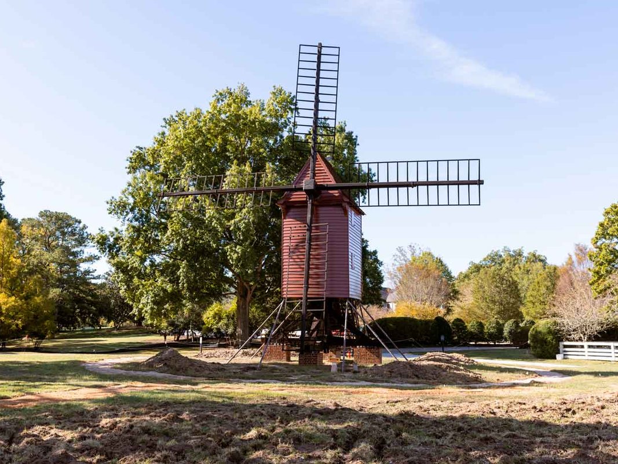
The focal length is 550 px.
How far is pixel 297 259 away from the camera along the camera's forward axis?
2100cm

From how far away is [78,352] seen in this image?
1102 inches

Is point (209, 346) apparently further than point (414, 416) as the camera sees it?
Yes

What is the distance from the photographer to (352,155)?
28244mm

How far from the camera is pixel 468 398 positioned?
11.1 meters

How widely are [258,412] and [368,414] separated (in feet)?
5.60

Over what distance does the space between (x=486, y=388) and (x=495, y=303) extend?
4268 cm

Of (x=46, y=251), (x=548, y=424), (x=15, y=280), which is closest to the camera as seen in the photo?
(x=548, y=424)

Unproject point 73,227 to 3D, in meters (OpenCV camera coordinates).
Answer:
(-28.29, -0.53, 65.95)

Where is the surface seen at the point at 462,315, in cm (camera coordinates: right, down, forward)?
(1536, 837, 5477)

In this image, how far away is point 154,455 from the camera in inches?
252

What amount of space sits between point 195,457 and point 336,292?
14500mm

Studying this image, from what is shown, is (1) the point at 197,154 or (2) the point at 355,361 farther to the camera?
(1) the point at 197,154

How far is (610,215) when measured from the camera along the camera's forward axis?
34606 mm

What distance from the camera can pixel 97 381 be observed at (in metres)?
13.1

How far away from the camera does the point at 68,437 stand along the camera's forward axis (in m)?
6.98

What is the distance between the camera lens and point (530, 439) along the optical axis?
715 centimetres

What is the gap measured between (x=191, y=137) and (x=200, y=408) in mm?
19852

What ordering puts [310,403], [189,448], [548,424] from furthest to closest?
[310,403] → [548,424] → [189,448]

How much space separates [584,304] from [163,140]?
24510 millimetres

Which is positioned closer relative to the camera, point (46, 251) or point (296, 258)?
point (296, 258)

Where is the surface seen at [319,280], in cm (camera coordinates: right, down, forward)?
(39, 182, 2061)

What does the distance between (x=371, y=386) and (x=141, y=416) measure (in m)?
6.96
